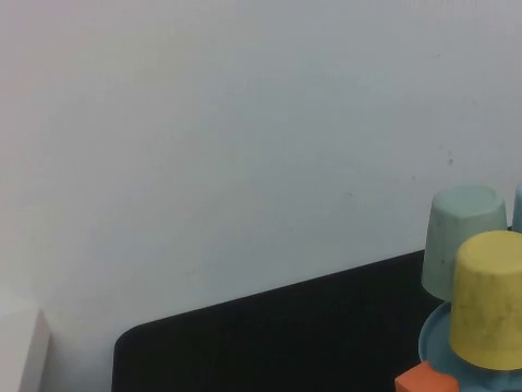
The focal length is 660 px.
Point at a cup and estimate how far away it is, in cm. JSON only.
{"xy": [465, 212], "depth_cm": 51.5}
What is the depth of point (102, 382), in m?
0.79
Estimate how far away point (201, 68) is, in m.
0.63
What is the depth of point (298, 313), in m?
0.72
